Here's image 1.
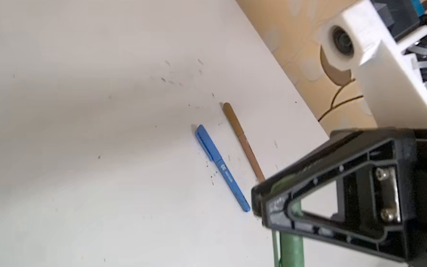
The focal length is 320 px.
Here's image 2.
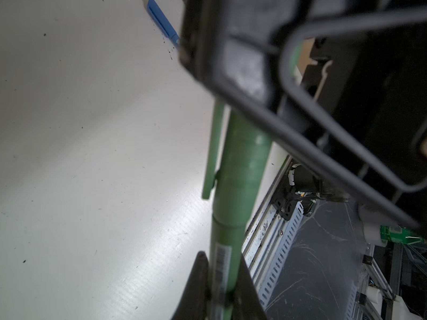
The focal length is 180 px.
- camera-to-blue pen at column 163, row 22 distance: 12 in
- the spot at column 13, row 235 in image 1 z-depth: 12 in
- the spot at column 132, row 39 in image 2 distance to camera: 11 in
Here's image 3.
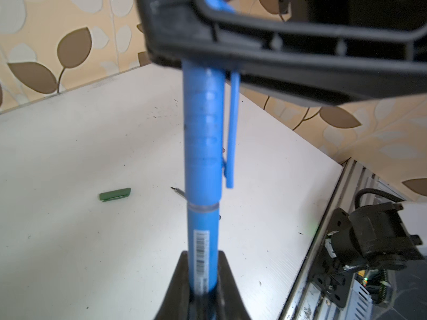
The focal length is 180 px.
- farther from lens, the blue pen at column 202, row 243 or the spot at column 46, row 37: The spot at column 46, row 37
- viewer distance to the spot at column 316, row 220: 17 in
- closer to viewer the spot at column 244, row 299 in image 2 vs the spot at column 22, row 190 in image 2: The spot at column 244, row 299 in image 2
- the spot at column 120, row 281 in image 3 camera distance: 11 in
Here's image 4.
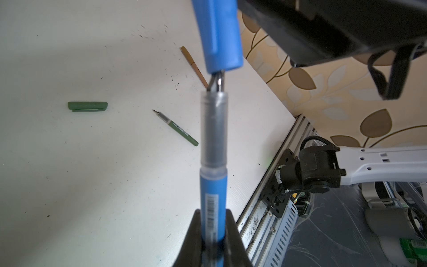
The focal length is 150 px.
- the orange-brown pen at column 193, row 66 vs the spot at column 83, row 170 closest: The spot at column 83, row 170
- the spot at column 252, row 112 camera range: 19 in
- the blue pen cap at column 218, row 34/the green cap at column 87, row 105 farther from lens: The green cap
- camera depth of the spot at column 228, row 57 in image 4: 2 in
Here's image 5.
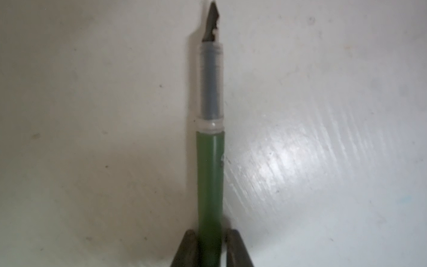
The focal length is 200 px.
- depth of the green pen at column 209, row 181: 3 in
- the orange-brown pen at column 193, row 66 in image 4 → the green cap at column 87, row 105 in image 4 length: 11 in
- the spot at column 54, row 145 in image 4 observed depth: 10 in
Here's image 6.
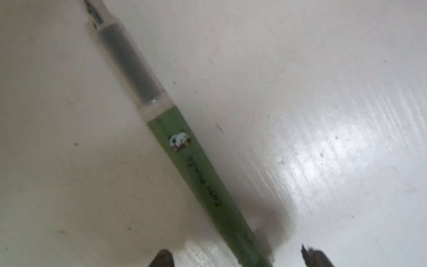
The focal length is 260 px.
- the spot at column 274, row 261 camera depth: 4 in
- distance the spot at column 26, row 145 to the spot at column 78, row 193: 1 in
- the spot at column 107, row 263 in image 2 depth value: 9 in
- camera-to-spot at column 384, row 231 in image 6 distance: 4 in
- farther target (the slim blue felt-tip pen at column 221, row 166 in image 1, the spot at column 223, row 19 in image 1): The spot at column 223, row 19 in image 1
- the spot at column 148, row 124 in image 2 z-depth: 11 in
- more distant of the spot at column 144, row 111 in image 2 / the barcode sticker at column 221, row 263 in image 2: The spot at column 144, row 111 in image 2
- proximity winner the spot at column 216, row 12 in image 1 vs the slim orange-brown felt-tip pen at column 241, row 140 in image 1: The slim orange-brown felt-tip pen at column 241, row 140 in image 1
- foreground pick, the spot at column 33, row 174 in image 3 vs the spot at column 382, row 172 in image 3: The spot at column 33, row 174 in image 3
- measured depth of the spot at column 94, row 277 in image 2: 9 in
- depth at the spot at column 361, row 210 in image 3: 13 in
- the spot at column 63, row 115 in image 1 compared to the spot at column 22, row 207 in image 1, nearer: The spot at column 22, row 207 in image 1
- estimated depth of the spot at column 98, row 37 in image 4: 14 in
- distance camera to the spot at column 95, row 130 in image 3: 17 in
